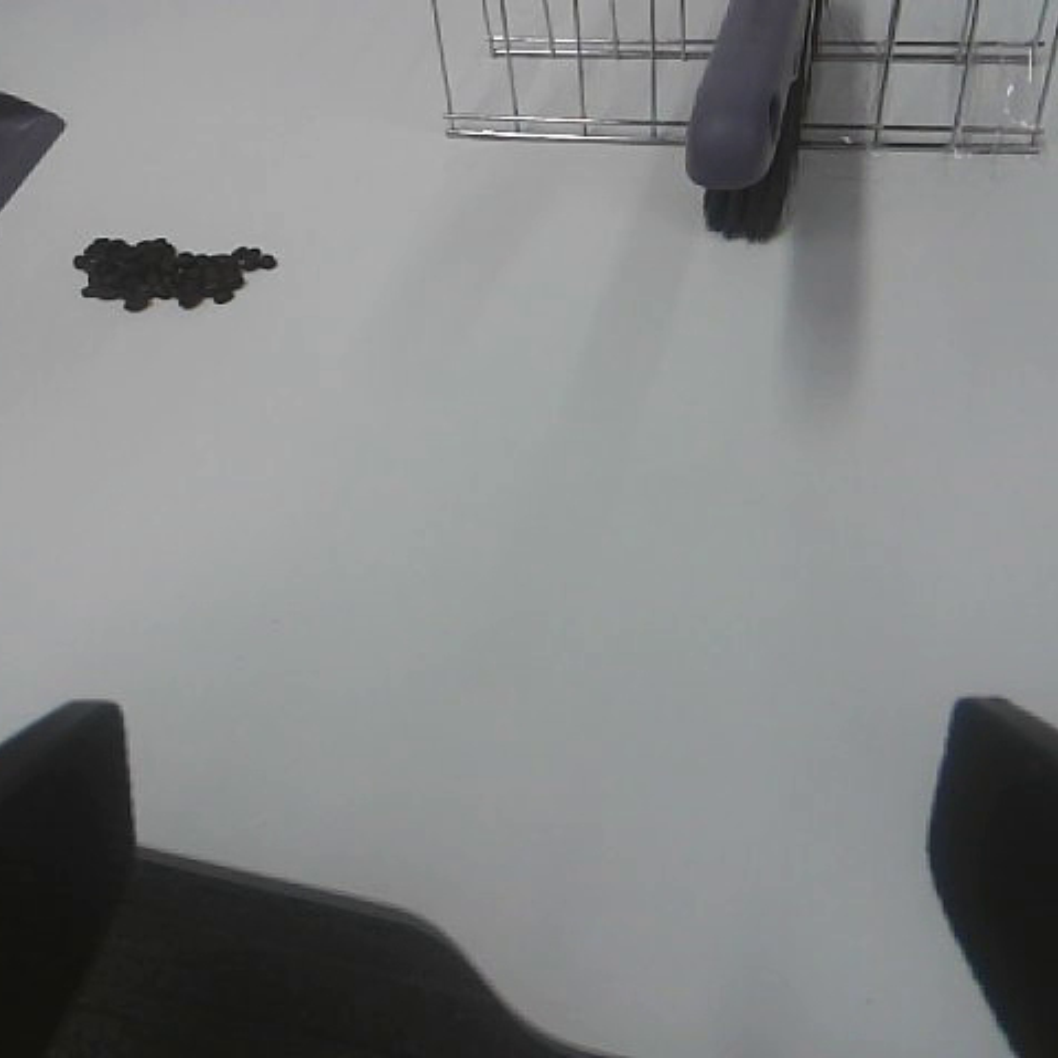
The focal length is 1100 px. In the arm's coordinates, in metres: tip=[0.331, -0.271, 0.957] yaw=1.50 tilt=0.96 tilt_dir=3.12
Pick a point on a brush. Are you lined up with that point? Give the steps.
Brush: pixel (752, 100)
Spot straight below the gripper: below the picture
Gap right in the picture: about 0.067 m
Gap up in the picture: about 0.258 m
Picture right, in the arm's axes = (cos(yaw), sin(yaw)) = (cos(1.50), sin(1.50)) = (0.071, 0.997)
Picture up, in the arm's axes = (-sin(yaw), cos(yaw)) = (-0.997, 0.071)
Move = gap right * picture right + gap up * picture up = 0.067 * (0.071, 0.997) + 0.258 * (-0.997, 0.071) = (-0.252, 0.085) m
Goal = tip + move = (0.331, -0.271) + (-0.252, 0.085) = (0.079, -0.186) m
Length of the move = sqrt((-0.252)^2 + 0.085^2) = 0.266 m
Lined up (within 0.02 m)? 0.266 >= 0.02, so no
